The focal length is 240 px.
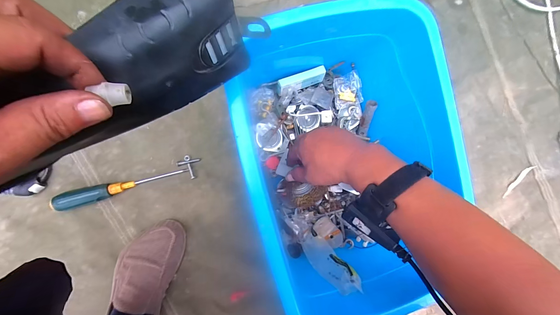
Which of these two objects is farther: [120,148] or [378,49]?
[120,148]

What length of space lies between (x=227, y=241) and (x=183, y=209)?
10.6 cm

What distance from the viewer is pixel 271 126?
0.450 metres

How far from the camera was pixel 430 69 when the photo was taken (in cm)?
31.3

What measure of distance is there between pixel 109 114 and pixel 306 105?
359 mm

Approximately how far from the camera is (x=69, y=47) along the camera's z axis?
5.04 inches

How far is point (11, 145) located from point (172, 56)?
9.9cm

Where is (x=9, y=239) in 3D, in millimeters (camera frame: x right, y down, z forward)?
(-471, 143, 415)

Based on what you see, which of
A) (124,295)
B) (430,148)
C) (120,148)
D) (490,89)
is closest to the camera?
(430,148)

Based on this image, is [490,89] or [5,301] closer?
[5,301]

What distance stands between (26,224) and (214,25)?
20.06 inches

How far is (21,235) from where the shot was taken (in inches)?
16.35

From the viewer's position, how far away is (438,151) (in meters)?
0.335

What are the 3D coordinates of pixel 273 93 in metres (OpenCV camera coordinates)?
(-0.013, -0.121, 0.448)

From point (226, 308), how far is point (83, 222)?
0.314 meters

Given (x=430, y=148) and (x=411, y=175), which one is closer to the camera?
(x=411, y=175)

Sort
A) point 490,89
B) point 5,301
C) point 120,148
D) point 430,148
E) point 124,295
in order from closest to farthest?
point 5,301, point 430,148, point 124,295, point 120,148, point 490,89

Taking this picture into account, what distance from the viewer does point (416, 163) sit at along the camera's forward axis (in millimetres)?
270

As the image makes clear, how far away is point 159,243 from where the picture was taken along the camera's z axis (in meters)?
0.424

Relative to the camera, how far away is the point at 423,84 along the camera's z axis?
1.080ft

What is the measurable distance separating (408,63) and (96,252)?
61.8 cm

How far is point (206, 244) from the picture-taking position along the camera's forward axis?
471 mm

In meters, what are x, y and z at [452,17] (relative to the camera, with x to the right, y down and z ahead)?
(0.397, -0.321, 0.548)
